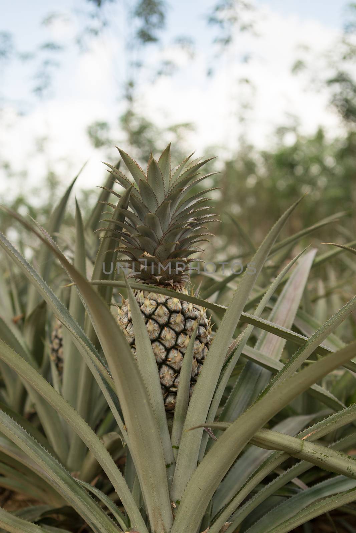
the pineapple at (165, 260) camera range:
23.6 inches
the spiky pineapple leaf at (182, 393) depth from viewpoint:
21.5 inches
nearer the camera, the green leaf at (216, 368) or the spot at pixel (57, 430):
the green leaf at (216, 368)
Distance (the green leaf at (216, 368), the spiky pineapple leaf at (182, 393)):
2.5 inches
